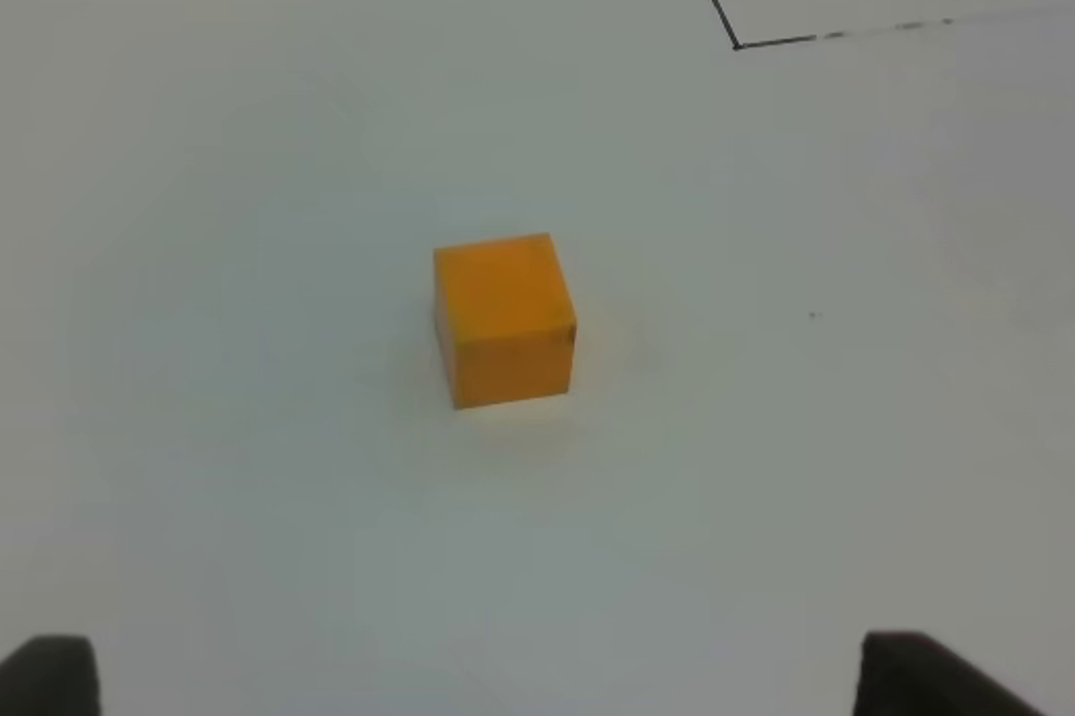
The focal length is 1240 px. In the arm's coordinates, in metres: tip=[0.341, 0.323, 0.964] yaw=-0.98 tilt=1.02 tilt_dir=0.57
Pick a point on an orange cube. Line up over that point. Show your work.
Orange cube: at (505, 319)
Where the gripper would land: below the image
Gap right in the image ≈ 0.021 m
Gap up in the image ≈ 0.199 m
Image right, in the arm's axes = (cos(yaw), sin(yaw)) = (cos(-0.98), sin(-0.98)) = (0.557, -0.830)
Image up, in the arm's axes = (-sin(yaw), cos(yaw)) = (0.830, 0.557)
Move = gap right × image right + gap up × image up = 0.021 × (0.557, -0.830) + 0.199 × (0.830, 0.557) = (0.177, 0.093) m
Target = tip + move = (0.341, 0.323) + (0.177, 0.093) = (0.518, 0.416) m
Distance to move = √(0.177² + 0.093²) = 0.200 m
Lined up to begin with (within 0.02 m)? 0.200 ≥ 0.02, so no
